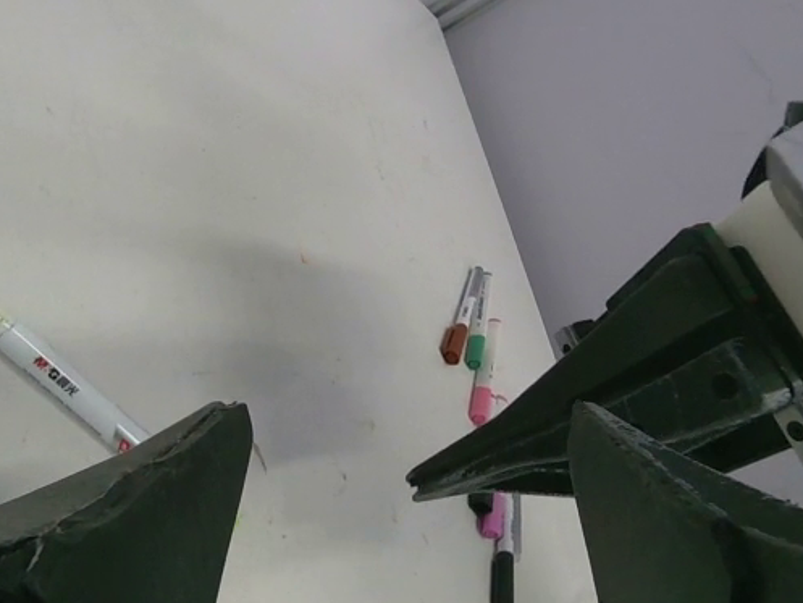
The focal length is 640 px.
Is the pen located at 33,356 less than 30 cm away from the gripper tips or not?
yes
